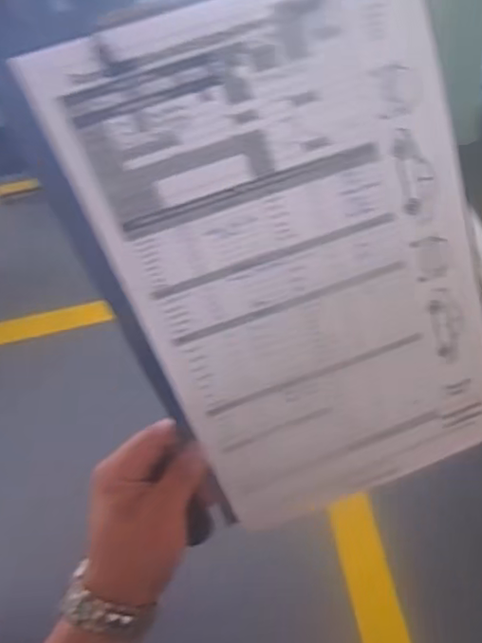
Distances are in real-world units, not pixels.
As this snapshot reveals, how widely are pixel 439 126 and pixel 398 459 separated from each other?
248mm

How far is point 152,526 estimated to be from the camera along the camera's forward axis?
40.7 cm

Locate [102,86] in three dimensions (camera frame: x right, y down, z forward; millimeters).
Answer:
(-67, -119, 319)

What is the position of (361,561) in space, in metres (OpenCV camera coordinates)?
(0.296, 0.574, 1.443)

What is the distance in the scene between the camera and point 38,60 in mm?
306

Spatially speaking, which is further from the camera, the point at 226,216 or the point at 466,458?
the point at 466,458

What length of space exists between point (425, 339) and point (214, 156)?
0.616 ft

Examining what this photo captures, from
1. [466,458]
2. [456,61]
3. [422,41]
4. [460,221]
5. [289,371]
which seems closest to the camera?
[422,41]

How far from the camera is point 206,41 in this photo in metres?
0.314

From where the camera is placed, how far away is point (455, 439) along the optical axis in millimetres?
447

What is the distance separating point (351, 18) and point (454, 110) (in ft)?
7.258

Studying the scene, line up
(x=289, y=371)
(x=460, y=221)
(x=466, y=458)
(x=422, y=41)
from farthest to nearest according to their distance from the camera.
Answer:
(x=466, y=458) → (x=289, y=371) → (x=460, y=221) → (x=422, y=41)

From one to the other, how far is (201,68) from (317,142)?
7.3 centimetres

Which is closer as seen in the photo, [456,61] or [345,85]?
[345,85]

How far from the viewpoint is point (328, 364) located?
0.407 metres

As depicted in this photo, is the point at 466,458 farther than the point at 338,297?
Yes

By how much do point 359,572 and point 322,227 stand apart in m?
1.275

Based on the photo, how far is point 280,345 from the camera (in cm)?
39.8

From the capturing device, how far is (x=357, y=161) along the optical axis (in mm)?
346

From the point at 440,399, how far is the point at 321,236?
160 mm

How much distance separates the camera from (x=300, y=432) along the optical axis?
1.413ft

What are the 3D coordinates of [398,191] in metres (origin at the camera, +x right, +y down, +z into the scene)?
(0.097, -0.079, 0.352)

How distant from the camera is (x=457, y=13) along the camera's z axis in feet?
6.706
